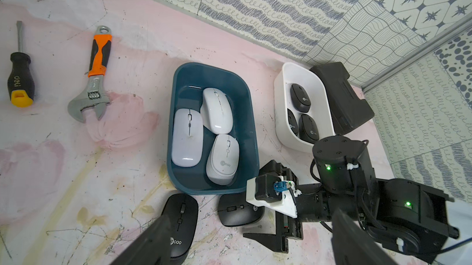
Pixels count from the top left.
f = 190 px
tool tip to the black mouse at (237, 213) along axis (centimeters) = 17.8
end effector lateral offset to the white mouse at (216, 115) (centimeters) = left 7.5
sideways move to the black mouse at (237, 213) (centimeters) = left 2.6
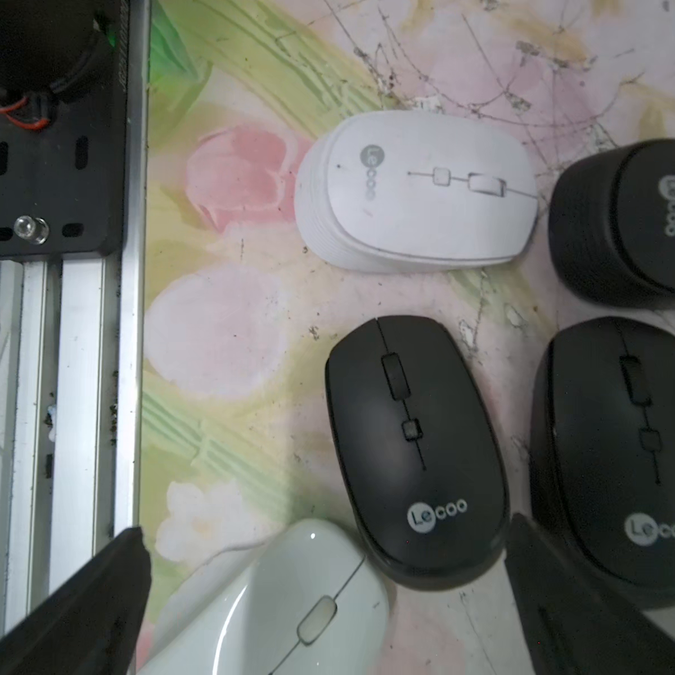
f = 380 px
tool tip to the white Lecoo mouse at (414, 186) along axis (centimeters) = 8.7
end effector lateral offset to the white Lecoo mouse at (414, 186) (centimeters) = right 3.3
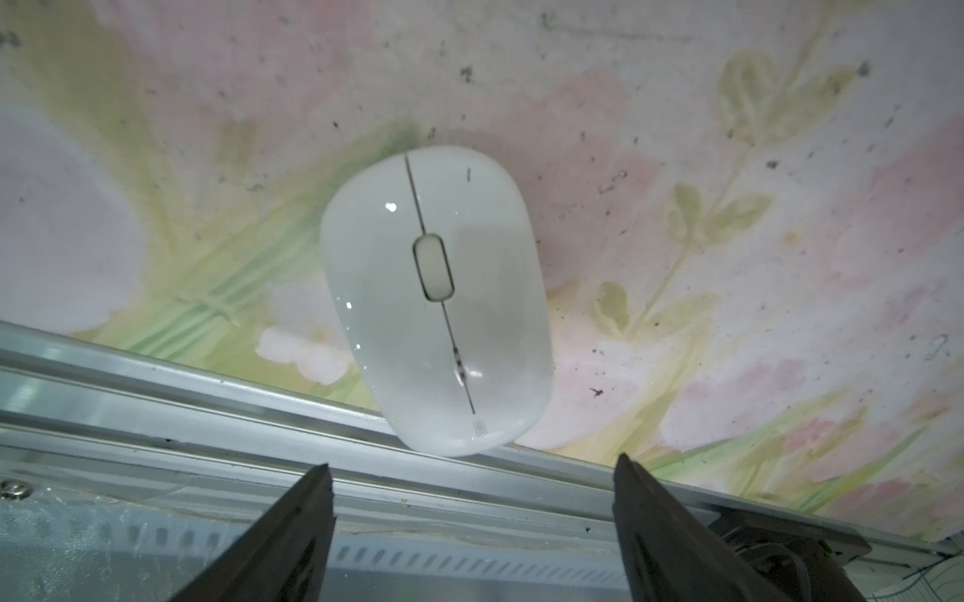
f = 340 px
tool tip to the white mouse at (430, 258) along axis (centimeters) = 1.7
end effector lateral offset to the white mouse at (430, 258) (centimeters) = left 1.1
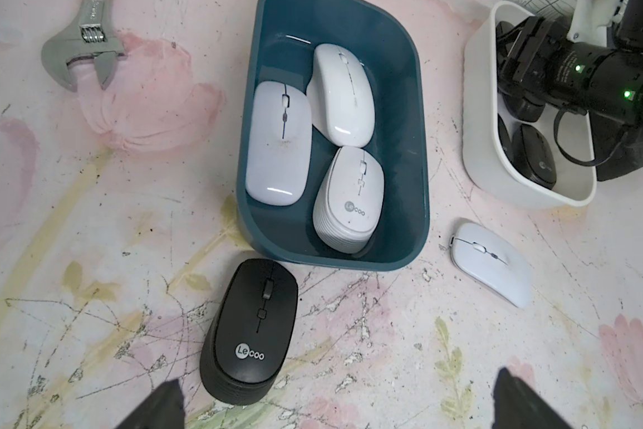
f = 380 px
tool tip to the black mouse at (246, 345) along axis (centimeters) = 12.7
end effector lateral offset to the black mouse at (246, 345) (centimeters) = left 6.7
